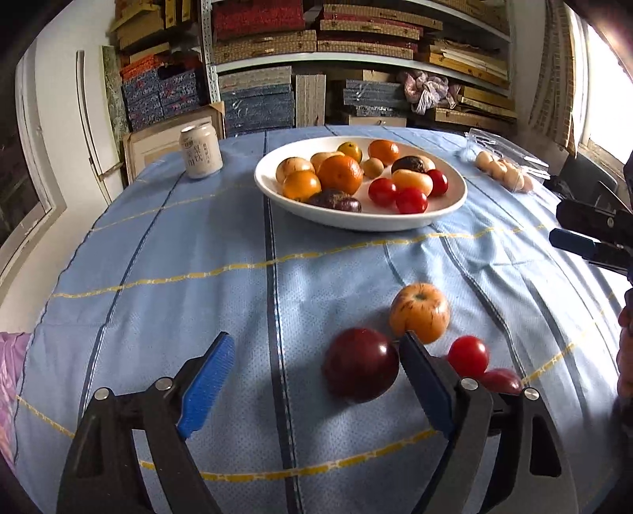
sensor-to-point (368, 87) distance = 1.038 metres
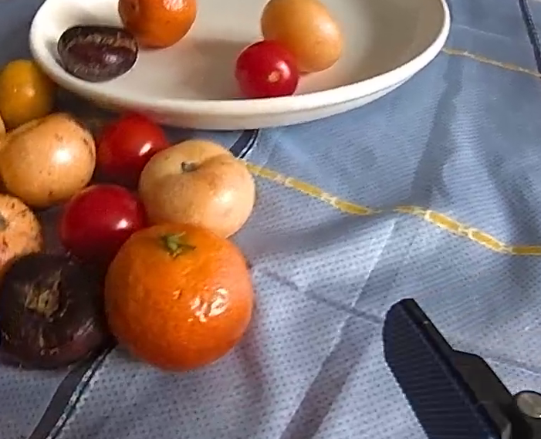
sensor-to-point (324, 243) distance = 0.182 metres
